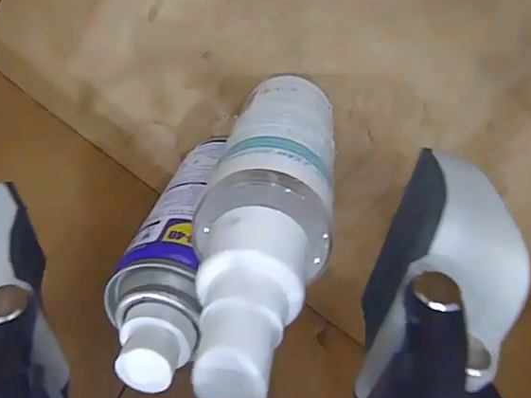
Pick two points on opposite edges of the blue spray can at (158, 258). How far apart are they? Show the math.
Actual span ≈ 7.8 cm
Opposite edges: (140, 392), (169, 182)
Apparent span = √((169 − 140)² + (392 − 182)²) = 212 px
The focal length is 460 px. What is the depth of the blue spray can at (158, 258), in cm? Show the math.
Distance from the camera = focal length × actual span ÷ apparent span = 460 × 7.8 ÷ 212 = 16.9 cm
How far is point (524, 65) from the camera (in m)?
0.180
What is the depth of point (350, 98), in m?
0.202
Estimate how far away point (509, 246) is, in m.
0.085
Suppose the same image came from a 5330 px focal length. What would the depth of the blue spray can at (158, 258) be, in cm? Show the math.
Distance from the camera = focal length × actual span ÷ apparent span = 5330 × 7.8 ÷ 212 = 196.1 cm
